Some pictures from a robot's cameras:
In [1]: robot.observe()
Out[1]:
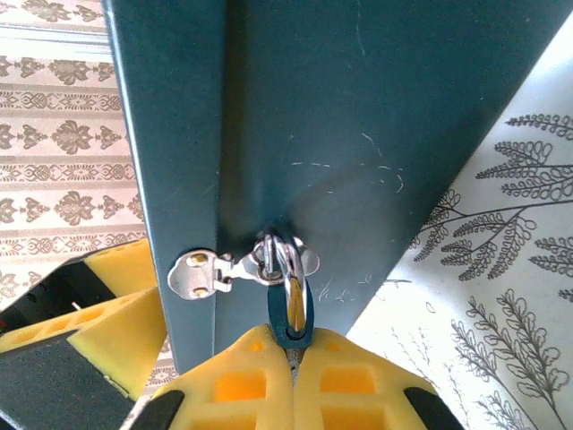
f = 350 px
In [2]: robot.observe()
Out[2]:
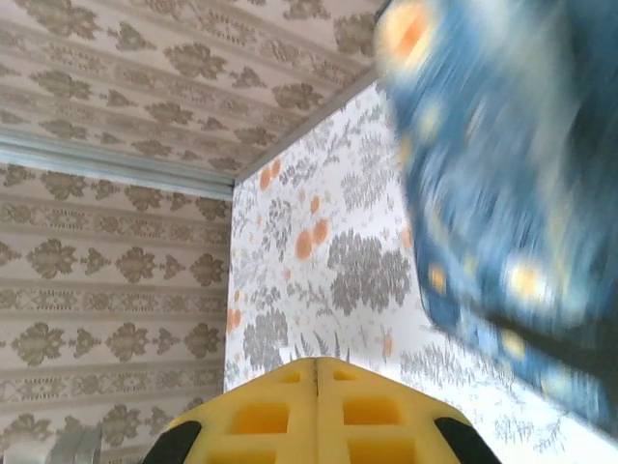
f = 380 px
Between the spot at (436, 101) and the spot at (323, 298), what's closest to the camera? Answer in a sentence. The spot at (436, 101) is nearer.
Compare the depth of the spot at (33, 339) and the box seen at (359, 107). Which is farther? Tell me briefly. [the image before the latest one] The spot at (33, 339).
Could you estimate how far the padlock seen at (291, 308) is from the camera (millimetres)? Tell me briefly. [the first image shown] Maybe 84 mm.
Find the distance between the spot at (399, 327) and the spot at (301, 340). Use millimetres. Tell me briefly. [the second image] Roughly 170 mm.
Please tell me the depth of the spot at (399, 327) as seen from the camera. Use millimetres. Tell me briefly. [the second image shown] Looks like 330 mm.
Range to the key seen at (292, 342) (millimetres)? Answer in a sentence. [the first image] I'd say 81 mm.
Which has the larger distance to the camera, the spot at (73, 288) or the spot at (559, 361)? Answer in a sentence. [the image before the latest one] My answer is the spot at (73, 288).
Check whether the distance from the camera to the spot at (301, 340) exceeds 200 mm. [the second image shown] Yep
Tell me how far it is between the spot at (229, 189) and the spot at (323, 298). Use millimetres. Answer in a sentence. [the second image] It comes to 449 mm.
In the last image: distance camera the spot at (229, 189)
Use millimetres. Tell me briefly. Looks like 809 mm.
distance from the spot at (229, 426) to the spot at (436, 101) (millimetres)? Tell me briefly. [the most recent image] Around 139 mm, point to point.
